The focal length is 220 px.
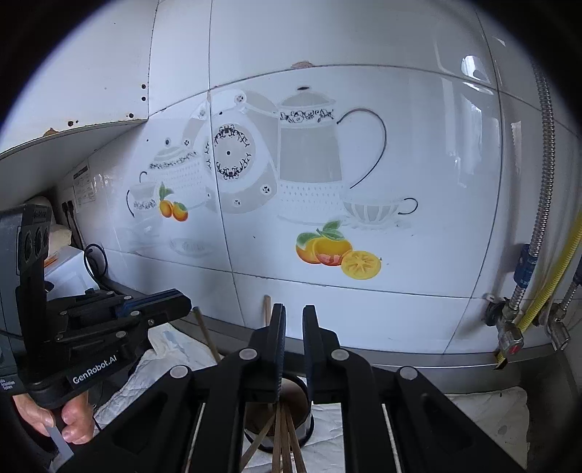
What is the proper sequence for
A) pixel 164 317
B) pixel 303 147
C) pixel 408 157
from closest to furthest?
pixel 164 317 < pixel 408 157 < pixel 303 147

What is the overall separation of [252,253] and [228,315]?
0.142 meters

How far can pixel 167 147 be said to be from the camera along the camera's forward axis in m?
0.255

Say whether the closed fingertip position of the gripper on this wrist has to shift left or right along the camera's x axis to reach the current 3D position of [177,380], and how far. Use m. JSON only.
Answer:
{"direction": "left", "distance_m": 0.040}

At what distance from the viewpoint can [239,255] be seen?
0.294 meters

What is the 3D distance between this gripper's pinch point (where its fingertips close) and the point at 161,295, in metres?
0.107

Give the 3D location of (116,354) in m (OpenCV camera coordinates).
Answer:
(-0.096, 0.057, 0.083)

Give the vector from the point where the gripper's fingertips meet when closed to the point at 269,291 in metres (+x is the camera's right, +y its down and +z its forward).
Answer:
(-0.033, 0.020, 0.176)

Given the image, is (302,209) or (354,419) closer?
(354,419)

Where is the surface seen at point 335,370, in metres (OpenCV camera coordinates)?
(0.016, 0.044, 0.073)

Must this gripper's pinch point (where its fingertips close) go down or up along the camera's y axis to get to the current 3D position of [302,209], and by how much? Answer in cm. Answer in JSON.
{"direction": "up", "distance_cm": 8.1}

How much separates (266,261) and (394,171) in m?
0.185

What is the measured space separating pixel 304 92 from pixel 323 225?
14.4 centimetres

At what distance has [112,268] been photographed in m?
0.471

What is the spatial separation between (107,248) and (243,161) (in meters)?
0.485

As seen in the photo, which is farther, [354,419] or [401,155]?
[401,155]

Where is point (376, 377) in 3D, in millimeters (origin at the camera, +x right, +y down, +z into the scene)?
(31, 47, 68)

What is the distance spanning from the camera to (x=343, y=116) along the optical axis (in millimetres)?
183

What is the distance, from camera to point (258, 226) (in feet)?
0.870

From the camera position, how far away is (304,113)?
7.57 inches

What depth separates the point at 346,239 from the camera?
0.238 meters

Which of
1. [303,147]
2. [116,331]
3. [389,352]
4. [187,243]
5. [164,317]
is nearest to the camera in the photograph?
[116,331]

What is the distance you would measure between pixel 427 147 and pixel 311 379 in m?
0.215

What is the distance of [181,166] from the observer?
261 mm

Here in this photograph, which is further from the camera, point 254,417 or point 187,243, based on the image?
point 187,243

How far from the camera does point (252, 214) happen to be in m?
0.260

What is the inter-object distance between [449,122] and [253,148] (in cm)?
20.9
